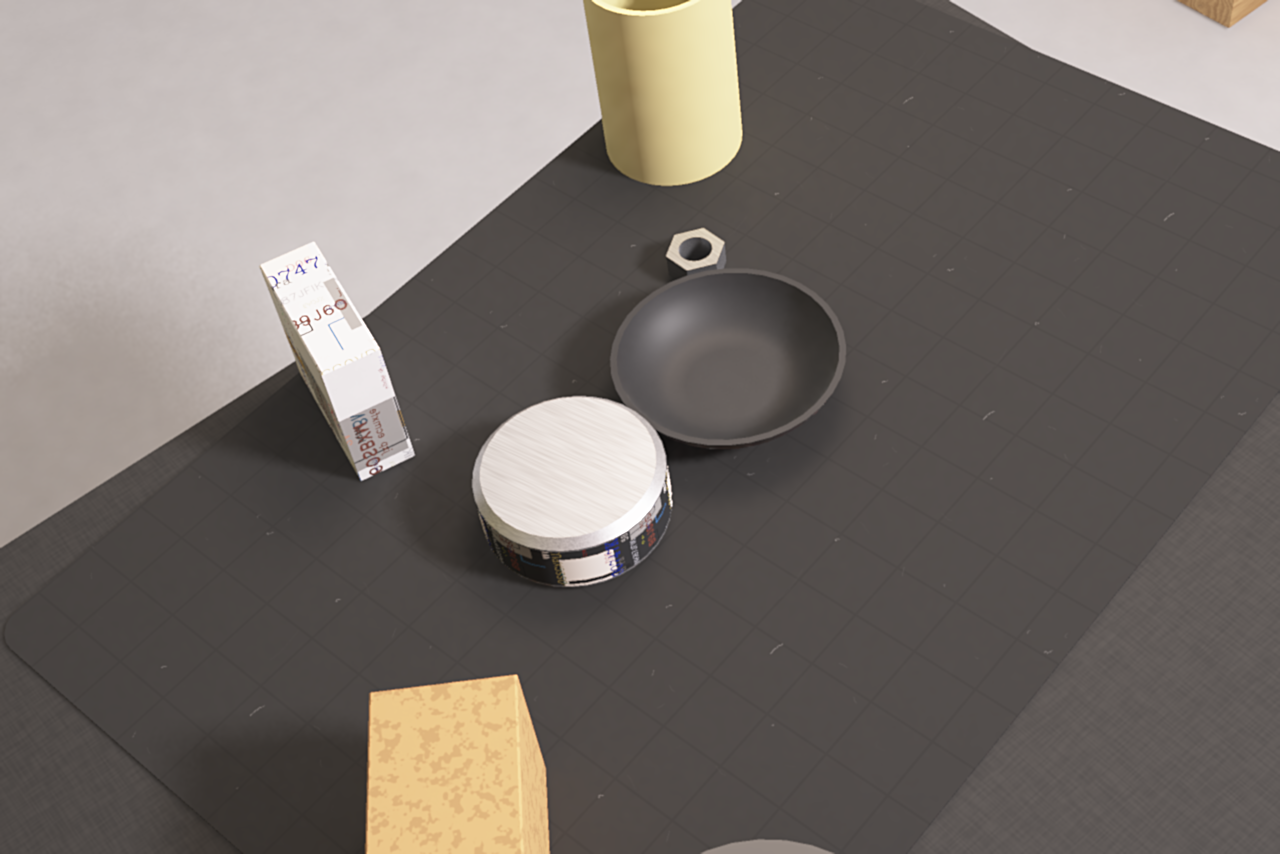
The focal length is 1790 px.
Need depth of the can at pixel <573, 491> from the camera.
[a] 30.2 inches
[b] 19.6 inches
a

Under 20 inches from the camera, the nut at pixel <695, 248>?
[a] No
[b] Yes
a

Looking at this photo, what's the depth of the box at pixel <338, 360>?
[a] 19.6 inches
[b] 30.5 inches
b

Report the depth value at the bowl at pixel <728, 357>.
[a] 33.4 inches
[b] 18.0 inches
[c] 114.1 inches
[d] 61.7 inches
a

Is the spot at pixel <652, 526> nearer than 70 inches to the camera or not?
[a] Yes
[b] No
a

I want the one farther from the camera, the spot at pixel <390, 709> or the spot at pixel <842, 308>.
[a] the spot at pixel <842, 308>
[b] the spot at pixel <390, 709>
a

